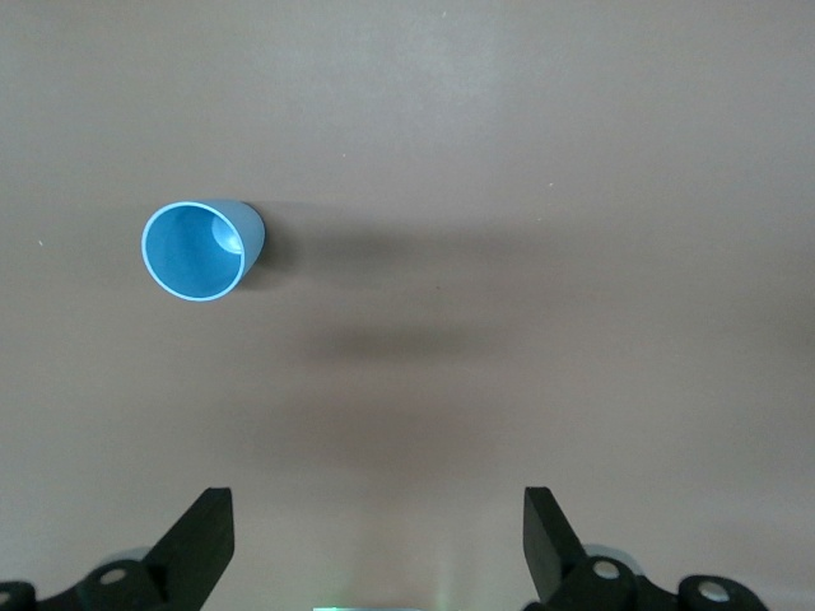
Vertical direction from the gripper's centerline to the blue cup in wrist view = Up.
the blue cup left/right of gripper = Left.
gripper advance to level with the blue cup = 30 centimetres.
